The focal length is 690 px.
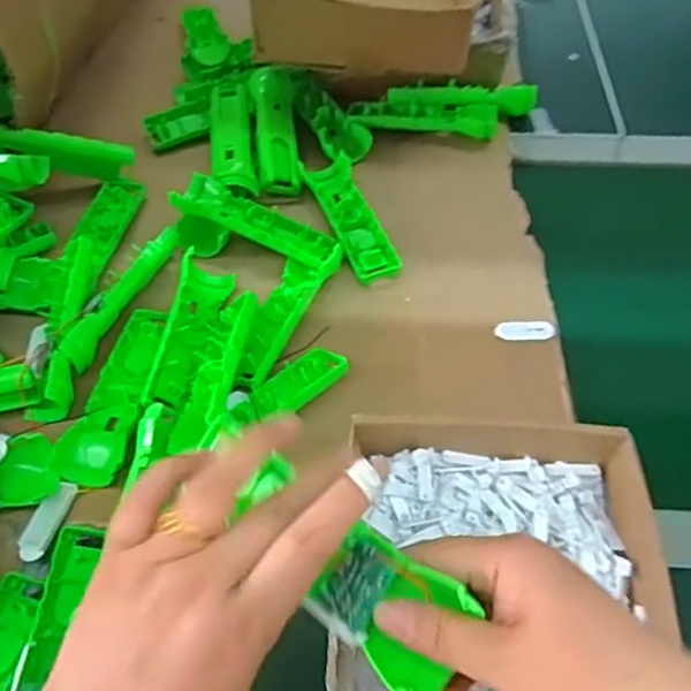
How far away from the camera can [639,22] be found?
46.03 inches

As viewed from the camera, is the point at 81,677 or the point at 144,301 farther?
the point at 144,301

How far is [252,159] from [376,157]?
0.514 ft

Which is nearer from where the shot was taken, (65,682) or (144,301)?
(65,682)

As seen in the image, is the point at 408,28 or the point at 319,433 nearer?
the point at 319,433

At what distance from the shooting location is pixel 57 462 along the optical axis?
0.510 m

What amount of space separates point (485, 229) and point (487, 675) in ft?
1.677

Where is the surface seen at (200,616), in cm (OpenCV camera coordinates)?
(-5.4, 10.1, 25.6)

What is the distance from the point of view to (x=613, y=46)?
1.229 m

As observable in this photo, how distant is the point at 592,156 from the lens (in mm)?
753

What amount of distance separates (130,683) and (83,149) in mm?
586

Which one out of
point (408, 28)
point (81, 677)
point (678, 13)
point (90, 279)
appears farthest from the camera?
point (678, 13)

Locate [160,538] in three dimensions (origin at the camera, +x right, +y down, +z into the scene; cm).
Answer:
(-7.3, 7.6, 27.1)

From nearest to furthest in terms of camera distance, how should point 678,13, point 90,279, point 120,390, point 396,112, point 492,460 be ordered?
point 492,460, point 120,390, point 90,279, point 396,112, point 678,13

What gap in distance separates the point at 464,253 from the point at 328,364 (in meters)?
0.207

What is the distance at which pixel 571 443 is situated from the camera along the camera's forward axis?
1.557 feet

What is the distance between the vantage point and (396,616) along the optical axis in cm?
29.5

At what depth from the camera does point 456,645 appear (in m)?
0.285

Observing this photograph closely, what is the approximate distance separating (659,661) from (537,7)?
3.266ft

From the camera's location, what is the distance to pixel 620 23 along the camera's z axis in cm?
119.9

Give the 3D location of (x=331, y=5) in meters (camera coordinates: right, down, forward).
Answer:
(-0.014, -0.327, 0.662)

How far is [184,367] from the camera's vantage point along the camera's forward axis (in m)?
0.573

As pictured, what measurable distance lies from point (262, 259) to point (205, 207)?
72mm
